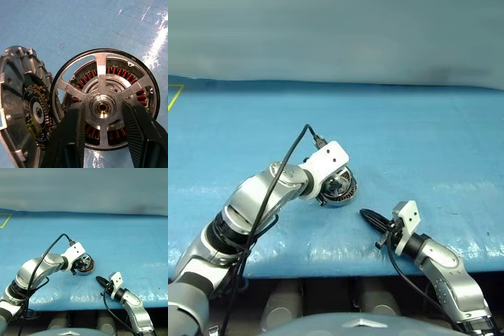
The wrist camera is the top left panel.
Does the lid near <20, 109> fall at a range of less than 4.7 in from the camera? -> yes
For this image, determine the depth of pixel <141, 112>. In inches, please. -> around 2.9 in
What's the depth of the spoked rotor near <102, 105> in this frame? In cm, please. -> around 9.7 cm
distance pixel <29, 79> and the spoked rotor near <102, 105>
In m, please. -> around 0.056 m
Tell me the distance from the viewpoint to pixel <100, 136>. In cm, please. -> around 10.6 cm
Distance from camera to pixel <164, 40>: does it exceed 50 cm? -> no
